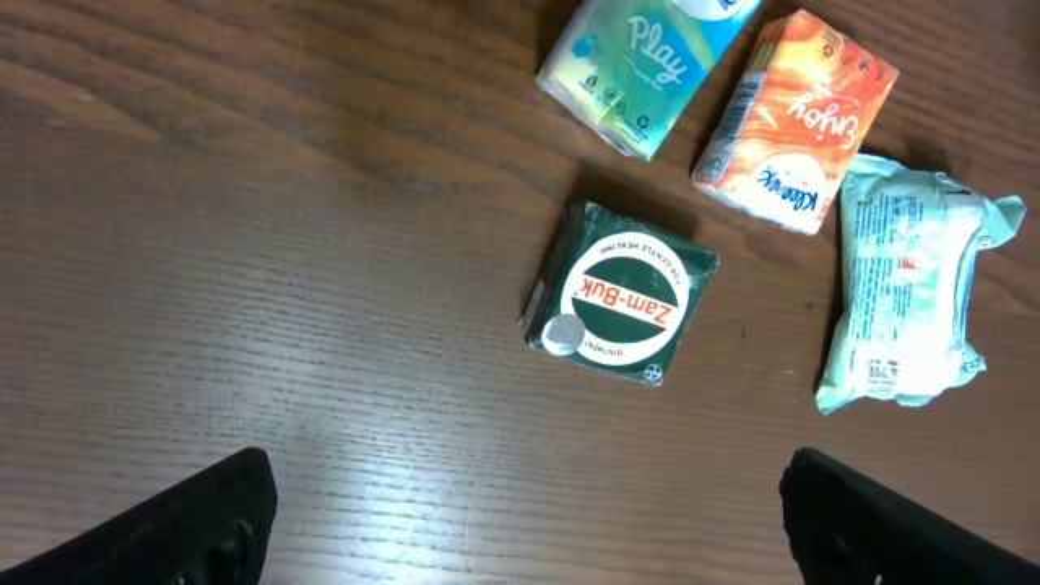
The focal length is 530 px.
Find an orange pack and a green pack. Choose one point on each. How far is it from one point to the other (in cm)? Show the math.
Orange pack: pixel (814, 86), depth ≈ 20.2 cm
Green pack: pixel (626, 273), depth ≈ 20.6 cm
Difference across the image ≈ 10.2 cm
Depth difference = 20.6 - 20.2 = 0.4 cm
Straight-line distance = √(difference across the image² + depth difference²) = √(10.2² + 0.4²) = 10.2 cm
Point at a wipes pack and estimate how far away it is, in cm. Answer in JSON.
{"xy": [918, 221], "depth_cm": 22.7}
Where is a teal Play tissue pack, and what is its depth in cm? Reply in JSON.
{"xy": [641, 47], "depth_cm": 18.1}
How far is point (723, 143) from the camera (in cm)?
21.0
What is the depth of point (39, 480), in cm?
20.0
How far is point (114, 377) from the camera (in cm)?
19.8
